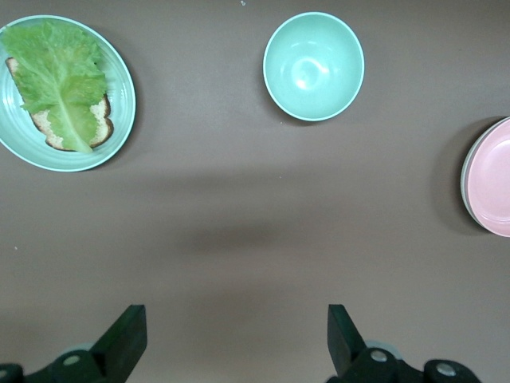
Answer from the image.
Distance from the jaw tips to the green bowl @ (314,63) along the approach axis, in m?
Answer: 0.30 meters.
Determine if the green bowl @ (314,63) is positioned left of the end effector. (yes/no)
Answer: No.
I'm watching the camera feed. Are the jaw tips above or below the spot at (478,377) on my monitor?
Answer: Above.
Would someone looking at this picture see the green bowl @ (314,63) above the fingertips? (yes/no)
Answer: Yes.
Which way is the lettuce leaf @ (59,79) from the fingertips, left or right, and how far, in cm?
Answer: Left 24 centimeters.
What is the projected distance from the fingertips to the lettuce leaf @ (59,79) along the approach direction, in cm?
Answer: 25 centimeters.
